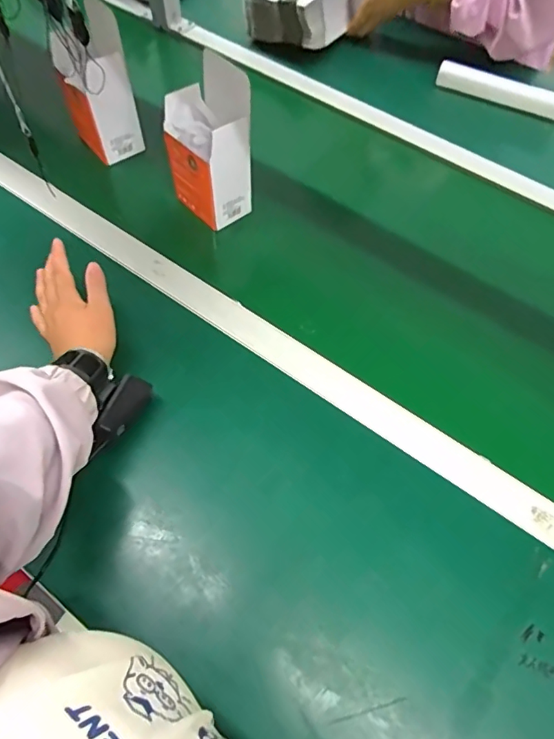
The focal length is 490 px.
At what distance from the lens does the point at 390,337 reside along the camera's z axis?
671 millimetres

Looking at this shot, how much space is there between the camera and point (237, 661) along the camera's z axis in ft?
1.318

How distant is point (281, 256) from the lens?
67.5 cm

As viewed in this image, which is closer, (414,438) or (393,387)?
(414,438)

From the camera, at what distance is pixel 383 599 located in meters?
0.427

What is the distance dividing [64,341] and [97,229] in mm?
206

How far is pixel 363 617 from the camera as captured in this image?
420mm

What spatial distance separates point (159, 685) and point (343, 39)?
98.8cm

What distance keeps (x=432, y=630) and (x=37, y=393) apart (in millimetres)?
377

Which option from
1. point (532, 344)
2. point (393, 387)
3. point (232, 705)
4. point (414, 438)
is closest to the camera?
point (232, 705)

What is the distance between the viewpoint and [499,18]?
30.74 inches

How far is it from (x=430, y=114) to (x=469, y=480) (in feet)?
2.179

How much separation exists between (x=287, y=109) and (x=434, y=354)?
61.3 centimetres

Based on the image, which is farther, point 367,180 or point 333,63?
point 367,180

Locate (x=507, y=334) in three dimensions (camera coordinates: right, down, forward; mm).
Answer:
(295, -45, 621)

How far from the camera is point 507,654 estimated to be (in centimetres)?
40.3

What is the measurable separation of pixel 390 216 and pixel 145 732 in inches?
44.42

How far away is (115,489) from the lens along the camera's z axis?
0.474 m

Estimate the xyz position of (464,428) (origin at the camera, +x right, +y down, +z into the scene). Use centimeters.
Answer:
(24.7, 7.8, 63.9)

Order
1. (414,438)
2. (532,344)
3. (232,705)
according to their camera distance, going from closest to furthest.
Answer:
(232,705)
(414,438)
(532,344)

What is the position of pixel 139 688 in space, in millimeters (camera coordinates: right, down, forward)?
(-66, 154, 239)

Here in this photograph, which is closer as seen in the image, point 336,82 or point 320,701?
point 320,701

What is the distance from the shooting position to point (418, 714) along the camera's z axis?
381 millimetres
